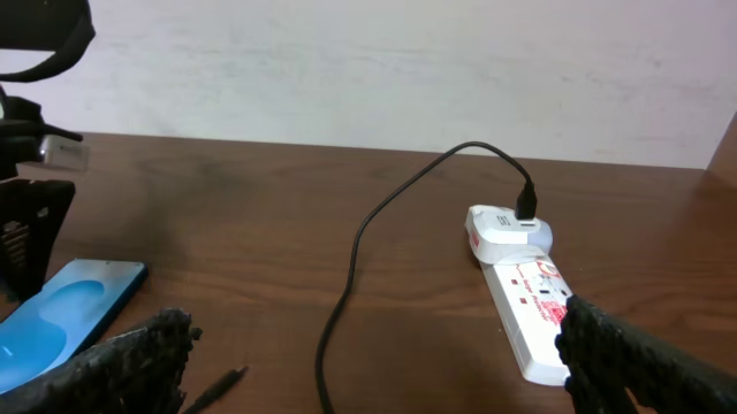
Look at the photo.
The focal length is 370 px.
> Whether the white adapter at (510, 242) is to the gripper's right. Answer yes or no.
yes
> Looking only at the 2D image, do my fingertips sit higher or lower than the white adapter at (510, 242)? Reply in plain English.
In the 2D image, the fingertips appear lower than the white adapter at (510, 242).
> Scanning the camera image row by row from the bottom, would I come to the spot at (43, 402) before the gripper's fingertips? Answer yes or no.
Yes.
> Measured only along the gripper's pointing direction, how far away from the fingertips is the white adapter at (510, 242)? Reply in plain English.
The gripper's remaining advance to be level with the white adapter at (510, 242) is 0.224 metres.
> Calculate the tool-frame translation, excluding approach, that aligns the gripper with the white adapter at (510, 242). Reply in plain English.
To line the gripper up with the white adapter at (510, 242) in its own frame, it should move 0.131 metres right and 0.100 metres down.
